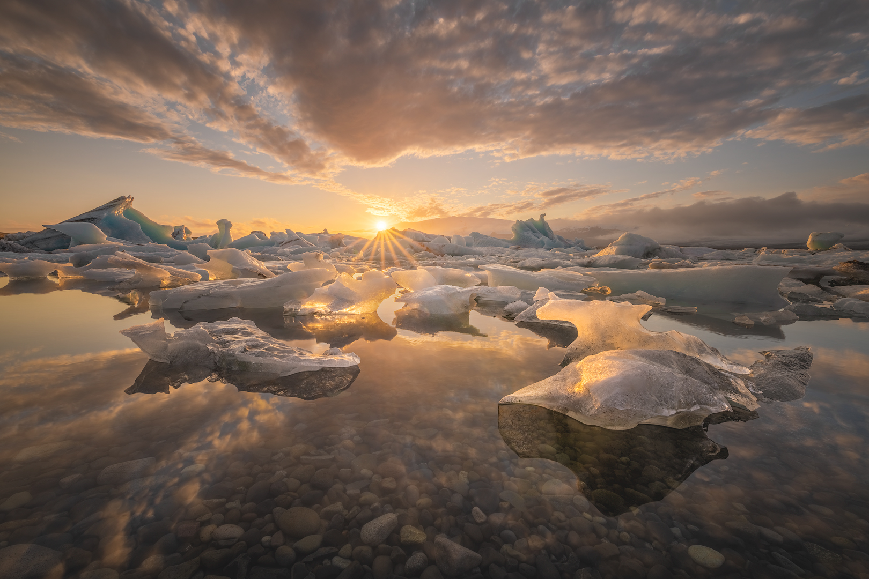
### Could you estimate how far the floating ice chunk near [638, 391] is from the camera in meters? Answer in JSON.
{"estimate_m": 1.36}

